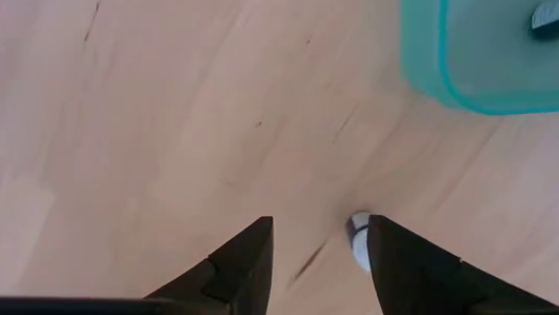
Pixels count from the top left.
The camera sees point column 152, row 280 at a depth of 19 cm.
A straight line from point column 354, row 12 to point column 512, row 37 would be 8 cm long.
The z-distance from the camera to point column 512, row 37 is 17 cm.
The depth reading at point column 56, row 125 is 18 cm.
